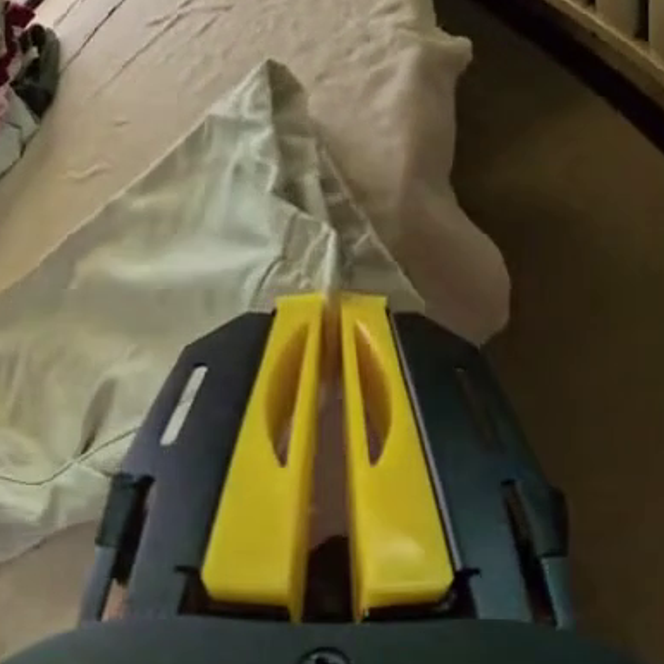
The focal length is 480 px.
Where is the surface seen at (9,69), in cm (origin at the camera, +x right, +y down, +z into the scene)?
(-48.9, -39.1, 56.2)

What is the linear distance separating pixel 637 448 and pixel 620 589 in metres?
0.288

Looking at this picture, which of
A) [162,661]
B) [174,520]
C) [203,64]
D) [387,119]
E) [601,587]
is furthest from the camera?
[601,587]

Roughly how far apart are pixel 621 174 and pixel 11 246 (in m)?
1.221

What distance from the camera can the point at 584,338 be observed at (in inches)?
37.82

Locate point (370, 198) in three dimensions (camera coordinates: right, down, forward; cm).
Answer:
(2.4, -8.3, 29.3)

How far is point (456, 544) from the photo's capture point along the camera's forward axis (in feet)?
0.217

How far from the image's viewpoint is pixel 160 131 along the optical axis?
427 mm

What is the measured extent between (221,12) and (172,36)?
0.243ft

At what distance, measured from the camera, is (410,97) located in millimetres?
299

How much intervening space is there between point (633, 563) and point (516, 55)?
1.298 m

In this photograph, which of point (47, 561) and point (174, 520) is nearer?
point (174, 520)

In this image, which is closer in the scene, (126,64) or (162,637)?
(162,637)

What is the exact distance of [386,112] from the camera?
30.4cm

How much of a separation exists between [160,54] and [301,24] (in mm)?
208

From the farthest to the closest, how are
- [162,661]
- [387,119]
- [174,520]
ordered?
1. [387,119]
2. [174,520]
3. [162,661]

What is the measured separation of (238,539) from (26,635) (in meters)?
0.490

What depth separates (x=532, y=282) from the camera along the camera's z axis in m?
1.046

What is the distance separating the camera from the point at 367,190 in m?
0.297

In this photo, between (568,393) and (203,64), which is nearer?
(203,64)

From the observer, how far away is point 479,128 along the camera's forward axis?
3.920 ft

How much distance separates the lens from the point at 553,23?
93.2 cm

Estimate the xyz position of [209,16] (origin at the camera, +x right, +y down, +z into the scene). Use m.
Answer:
(-0.135, -0.346, 0.450)
